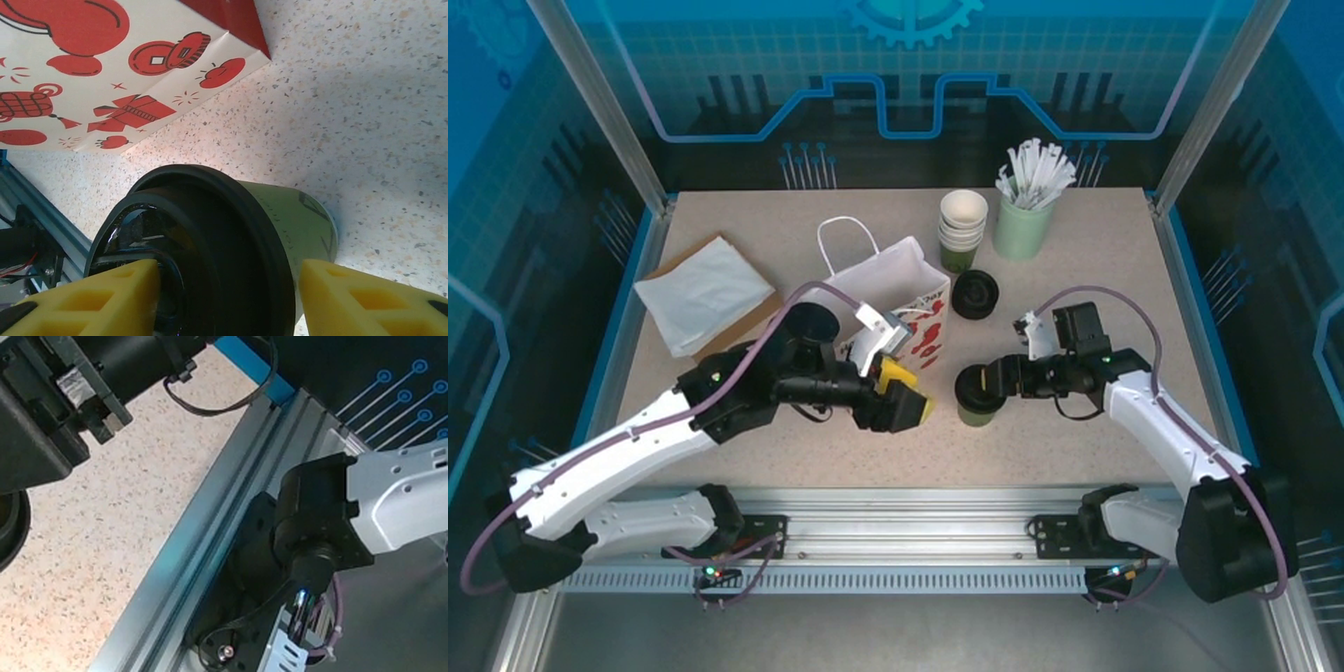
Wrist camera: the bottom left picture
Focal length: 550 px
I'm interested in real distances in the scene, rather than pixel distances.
### How far is point (65, 538) to point (123, 625)?
roughly 8.2 cm

### What depth does the camera see point (423, 476) at?
roughly 37.0 cm

### distance camera point (34, 404)
roughly 23.9 cm

### If you measured straight from point (41, 530) to point (406, 551) with a ruler, what would you get?
roughly 46.1 cm

### Find the depth of point (41, 530).
roughly 41.5 cm

### what is distance of point (123, 625) to the camera
roughly 41.7 cm

### Is point (406, 551) nearer to the camera than point (65, 538), or the other way round?
point (65, 538)

### What's the distance to point (124, 478) from the camera position?
roughly 48.6 cm

